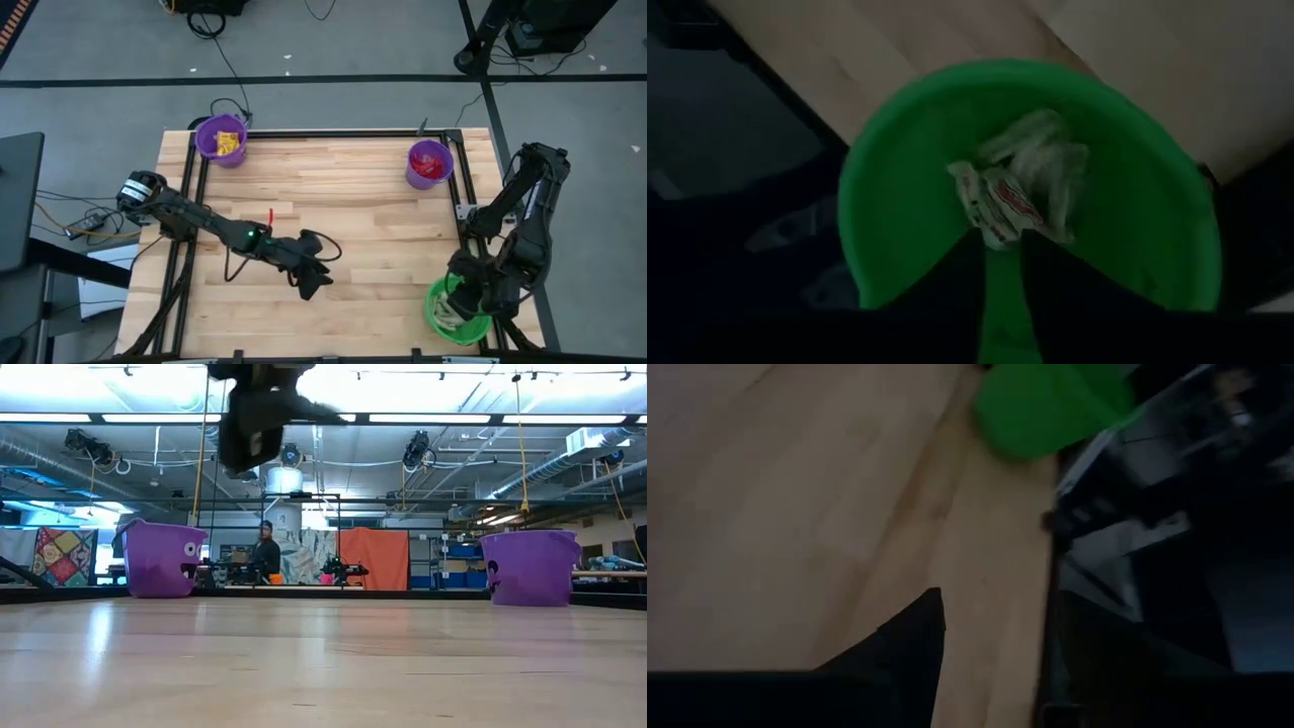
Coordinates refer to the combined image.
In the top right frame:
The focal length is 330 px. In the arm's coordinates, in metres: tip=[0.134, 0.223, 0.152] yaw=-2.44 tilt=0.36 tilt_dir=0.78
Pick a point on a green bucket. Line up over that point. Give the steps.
Green bucket: pixel (889, 202)
Spot straight below the gripper: (1062, 133)
Error right in the image ≈ -0.076 m
Error up in the image ≈ -0.018 m
Image right, in the arm's axes = (cos(yaw), sin(yaw)) = (cos(-2.44), sin(-2.44)) = (-0.764, -0.645)
Image up, in the arm's axes = (-sin(yaw), cos(yaw)) = (0.645, -0.764)
Move = error right × image right + error up × image up = -0.076 × (-0.764, -0.645) + (-0.018) × (0.645, -0.764) = (0.046, 0.063) m
Target = tip + move = (0.134, 0.223) + (0.046, 0.063) = (0.180, 0.286) m
Length of the move = √(0.046² + 0.063²) = 0.078 m
Already lined up (within 0.02 m)? 0.078 ≥ 0.02, so no
